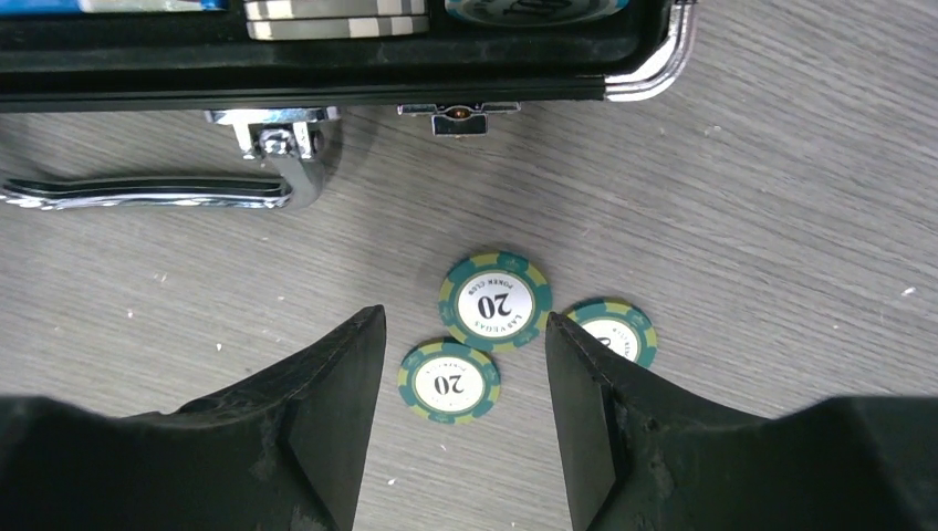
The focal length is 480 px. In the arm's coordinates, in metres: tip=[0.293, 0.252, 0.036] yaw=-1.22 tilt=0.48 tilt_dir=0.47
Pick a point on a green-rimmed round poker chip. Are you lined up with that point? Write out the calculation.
Green-rimmed round poker chip: at (614, 321)
Where the gripper would land: (466, 293)
Offset right in the picture ≈ 0.053 m
Offset up in the picture ≈ -0.010 m
Picture right, in the arm's axes = (cos(yaw), sin(yaw)) = (cos(-1.22), sin(-1.22)) = (0.344, -0.939)
Picture up, in the arm's axes = (-sin(yaw), cos(yaw)) = (0.939, 0.344)
Move = offset right × picture right + offset up × picture up = 0.053 × (0.344, -0.939) + (-0.010) × (0.939, 0.344) = (0.009, -0.053) m
Goal = tip + move = (0.293, 0.252) + (0.009, -0.053) = (0.302, 0.199) m
Distance to move = √(0.009² + (-0.053)²) = 0.054 m
Lined up (within 0.02 m)? 0.054 ≥ 0.02, so no
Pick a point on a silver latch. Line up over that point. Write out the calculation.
Silver latch: at (457, 121)
Where the gripper would land: (466, 293)
Offset right in the picture ≈ 0.001 m
Offset up in the picture ≈ 0.061 m
Picture right, in the arm's axes = (cos(yaw), sin(yaw)) = (cos(-1.22), sin(-1.22)) = (0.344, -0.939)
Picture up, in the arm's axes = (-sin(yaw), cos(yaw)) = (0.939, 0.344)
Move = offset right × picture right + offset up × picture up = 0.001 × (0.344, -0.939) + 0.061 × (0.939, 0.344) = (0.058, 0.020) m
Goal = tip + move = (0.293, 0.252) + (0.058, 0.020) = (0.351, 0.272) m
Distance to move = √(0.058² + 0.020²) = 0.061 m
Lined up to begin with (within 0.02 m)? 0.061 ≥ 0.02, so no
